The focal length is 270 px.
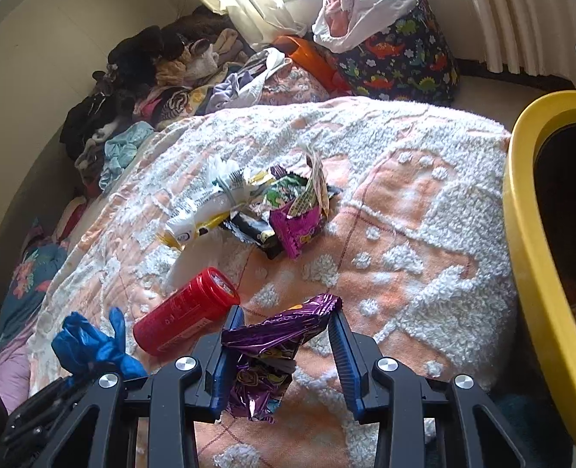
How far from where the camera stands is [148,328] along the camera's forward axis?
17.1cm

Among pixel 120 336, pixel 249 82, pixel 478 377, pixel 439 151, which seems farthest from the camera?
pixel 249 82

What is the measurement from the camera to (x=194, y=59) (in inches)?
51.21

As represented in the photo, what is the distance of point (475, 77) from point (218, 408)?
4.802ft

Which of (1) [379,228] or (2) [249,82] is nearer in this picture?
(1) [379,228]

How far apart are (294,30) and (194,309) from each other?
170.0cm

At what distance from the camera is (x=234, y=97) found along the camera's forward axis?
44.68 inches

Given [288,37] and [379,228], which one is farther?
[288,37]

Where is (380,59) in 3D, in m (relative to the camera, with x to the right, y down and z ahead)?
(0.347, -0.665, 0.798)

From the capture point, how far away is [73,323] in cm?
11.6

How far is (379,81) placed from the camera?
906 millimetres

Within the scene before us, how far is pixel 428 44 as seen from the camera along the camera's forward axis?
2.271 ft

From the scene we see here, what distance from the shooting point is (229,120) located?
404 millimetres

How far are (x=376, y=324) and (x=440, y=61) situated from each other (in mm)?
1102

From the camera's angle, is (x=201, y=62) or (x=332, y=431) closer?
(x=332, y=431)

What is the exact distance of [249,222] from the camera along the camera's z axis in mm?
179

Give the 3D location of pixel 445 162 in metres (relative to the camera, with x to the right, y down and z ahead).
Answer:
(0.112, -0.052, 0.160)

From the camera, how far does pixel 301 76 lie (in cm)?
122.6

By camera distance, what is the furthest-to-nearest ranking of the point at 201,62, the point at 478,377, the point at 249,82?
the point at 201,62 > the point at 249,82 > the point at 478,377

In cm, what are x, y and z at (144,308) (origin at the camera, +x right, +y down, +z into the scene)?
(-14.2, 7.2, 22.7)

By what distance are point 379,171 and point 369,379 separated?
144 mm

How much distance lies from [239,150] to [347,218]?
0.626ft

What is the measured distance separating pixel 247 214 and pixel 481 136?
195 millimetres
